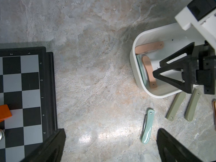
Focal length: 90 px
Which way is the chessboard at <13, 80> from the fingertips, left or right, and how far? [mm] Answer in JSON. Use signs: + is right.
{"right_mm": -229}
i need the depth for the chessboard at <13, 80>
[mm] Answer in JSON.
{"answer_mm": 223}
